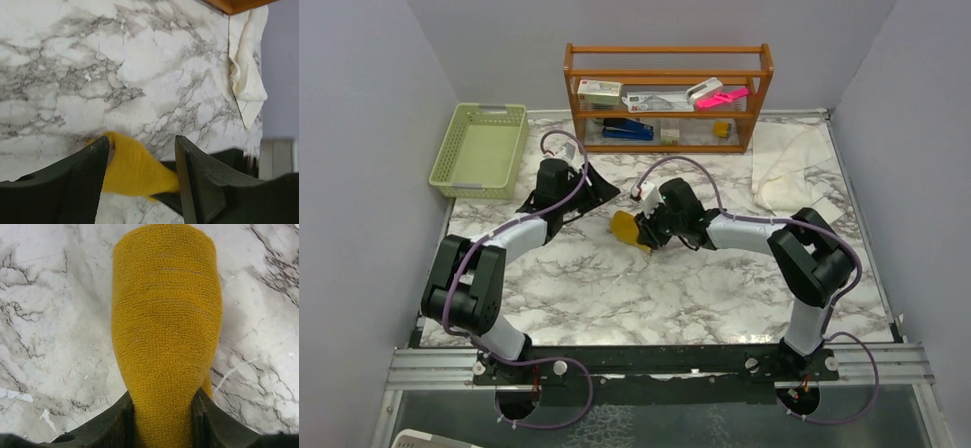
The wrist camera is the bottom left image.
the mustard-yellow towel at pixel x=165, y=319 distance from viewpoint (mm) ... 113
